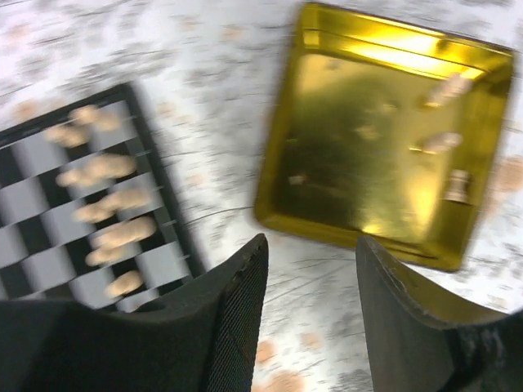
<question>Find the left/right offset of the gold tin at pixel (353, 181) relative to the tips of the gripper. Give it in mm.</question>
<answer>34 mm to the right.</answer>
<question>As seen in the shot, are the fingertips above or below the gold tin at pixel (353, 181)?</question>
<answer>Below.</answer>
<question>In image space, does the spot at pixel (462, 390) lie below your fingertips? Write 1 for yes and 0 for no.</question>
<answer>1.</answer>
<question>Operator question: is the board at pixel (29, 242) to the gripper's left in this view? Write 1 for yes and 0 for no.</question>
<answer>1</answer>
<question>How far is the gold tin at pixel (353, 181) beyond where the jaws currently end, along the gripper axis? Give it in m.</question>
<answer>0.129 m.</answer>
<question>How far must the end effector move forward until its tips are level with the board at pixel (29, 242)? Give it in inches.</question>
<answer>3.3 in.</answer>
